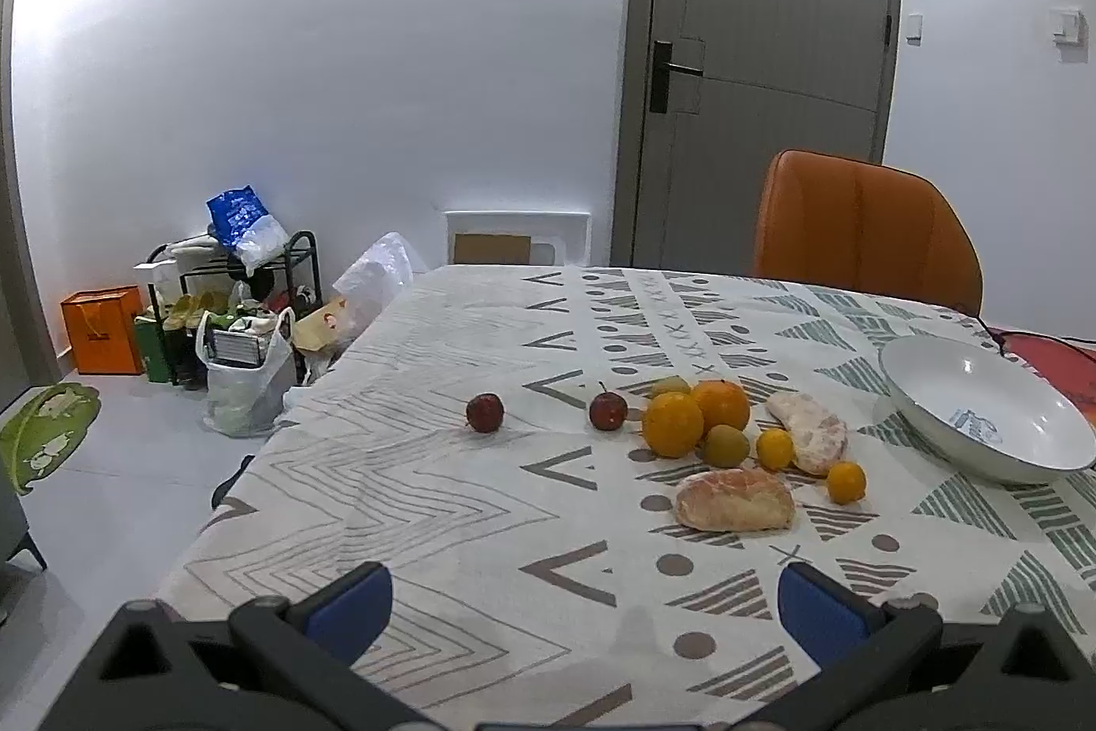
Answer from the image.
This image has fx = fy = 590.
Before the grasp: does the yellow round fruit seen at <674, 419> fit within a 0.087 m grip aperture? Yes.
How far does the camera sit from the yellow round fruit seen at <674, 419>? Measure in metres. 0.344 m.
